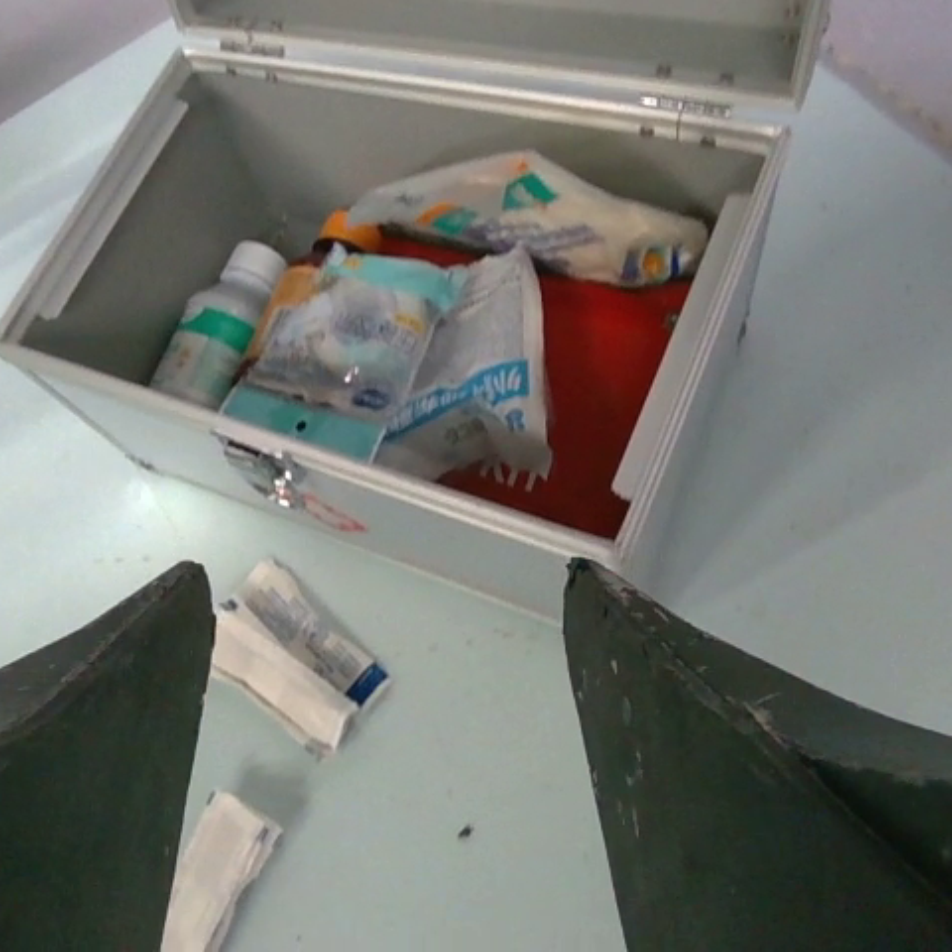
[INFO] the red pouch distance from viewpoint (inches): 13.3
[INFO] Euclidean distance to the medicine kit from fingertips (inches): 10.8
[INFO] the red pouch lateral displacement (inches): 3.4 right
